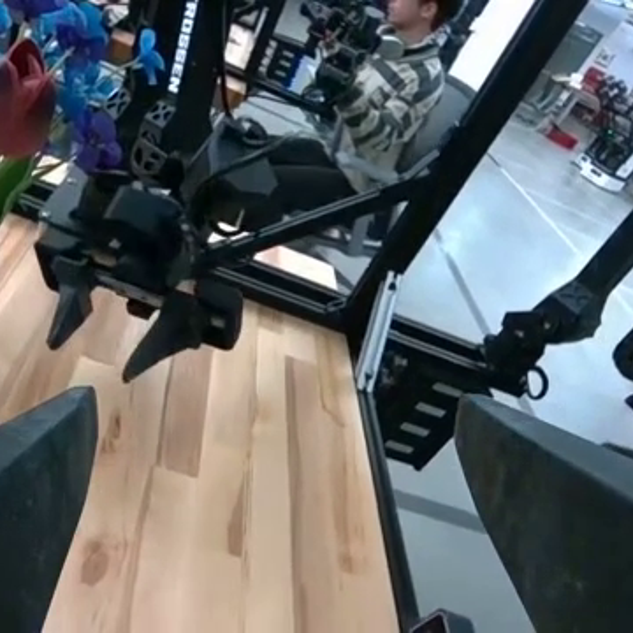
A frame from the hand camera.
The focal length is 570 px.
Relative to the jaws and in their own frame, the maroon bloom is 0.115 m left, 0.063 m up and 0.191 m forward.
